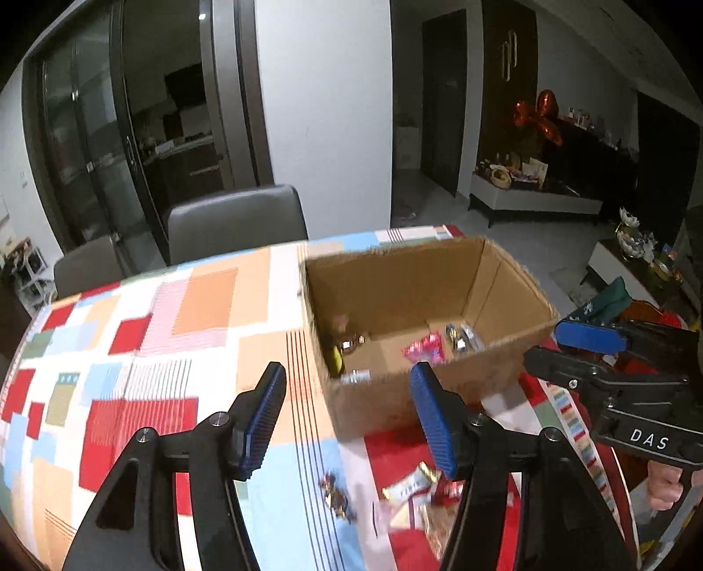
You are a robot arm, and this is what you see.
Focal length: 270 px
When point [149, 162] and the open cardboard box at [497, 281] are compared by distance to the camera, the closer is the open cardboard box at [497, 281].
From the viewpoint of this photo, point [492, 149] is 193.0 centimetres away.
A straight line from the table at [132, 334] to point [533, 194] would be 271.3 centimetres long.
